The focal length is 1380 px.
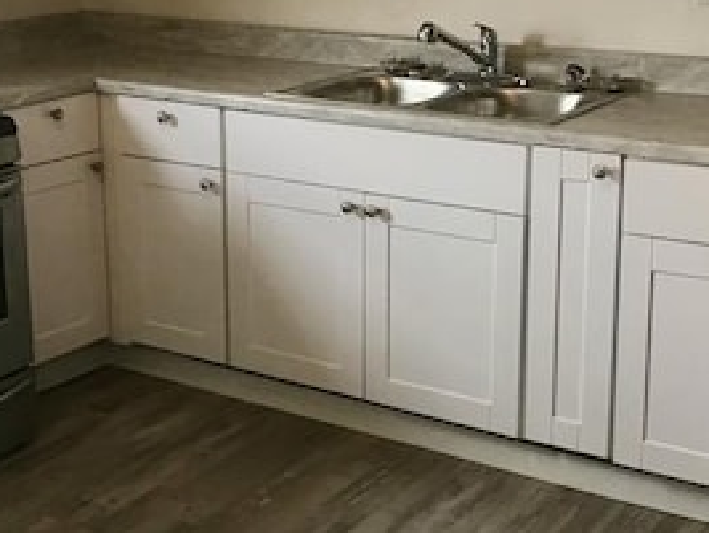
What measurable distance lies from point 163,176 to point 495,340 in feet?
3.48

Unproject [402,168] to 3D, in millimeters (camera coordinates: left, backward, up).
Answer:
(-115, -3359, 239)

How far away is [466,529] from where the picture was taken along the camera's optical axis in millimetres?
3190

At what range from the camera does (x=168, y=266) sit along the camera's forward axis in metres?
3.87

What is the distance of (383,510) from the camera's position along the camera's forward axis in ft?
10.7

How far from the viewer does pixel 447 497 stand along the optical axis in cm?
334

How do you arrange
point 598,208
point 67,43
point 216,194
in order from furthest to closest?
1. point 67,43
2. point 216,194
3. point 598,208

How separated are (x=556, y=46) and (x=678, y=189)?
2.80 ft

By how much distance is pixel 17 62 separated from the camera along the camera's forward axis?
4.11 meters

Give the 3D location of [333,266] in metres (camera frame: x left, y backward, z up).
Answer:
(0.06, -3.55, 0.00)

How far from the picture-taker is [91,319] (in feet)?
13.0

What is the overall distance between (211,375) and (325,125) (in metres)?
0.89

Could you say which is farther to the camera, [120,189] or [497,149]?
[120,189]

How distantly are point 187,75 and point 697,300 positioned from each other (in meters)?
1.59

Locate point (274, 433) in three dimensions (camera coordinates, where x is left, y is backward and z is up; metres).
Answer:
(0.21, -3.69, -0.44)

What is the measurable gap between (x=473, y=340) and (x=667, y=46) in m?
0.92

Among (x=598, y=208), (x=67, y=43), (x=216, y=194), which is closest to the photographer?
(x=598, y=208)

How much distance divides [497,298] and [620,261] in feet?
1.09

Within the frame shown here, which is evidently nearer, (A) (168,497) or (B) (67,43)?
(A) (168,497)

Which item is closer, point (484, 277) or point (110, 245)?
point (484, 277)

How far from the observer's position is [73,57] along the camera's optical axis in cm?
424

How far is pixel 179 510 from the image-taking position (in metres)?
3.26

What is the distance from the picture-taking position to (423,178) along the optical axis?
3333 millimetres
